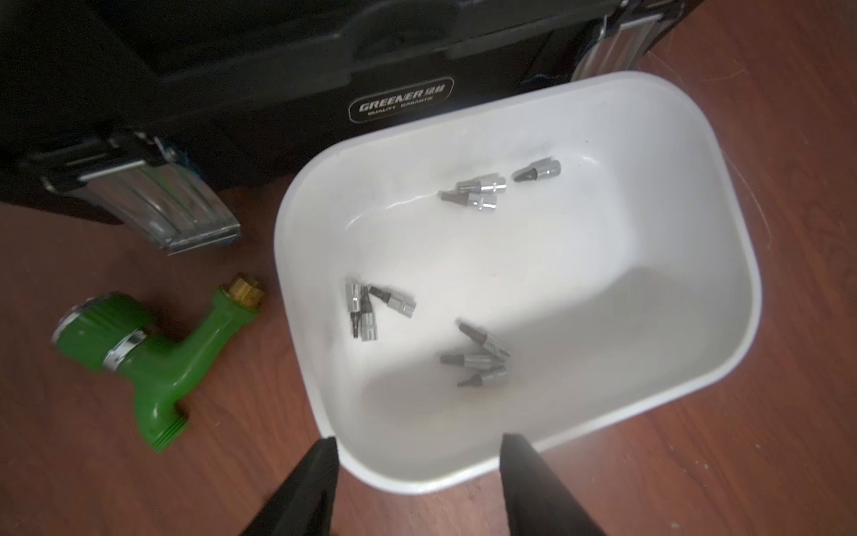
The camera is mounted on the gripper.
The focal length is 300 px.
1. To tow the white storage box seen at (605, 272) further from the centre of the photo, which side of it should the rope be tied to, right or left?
Right.
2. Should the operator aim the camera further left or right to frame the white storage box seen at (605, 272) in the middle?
Right.
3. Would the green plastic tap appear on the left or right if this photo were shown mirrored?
Right.
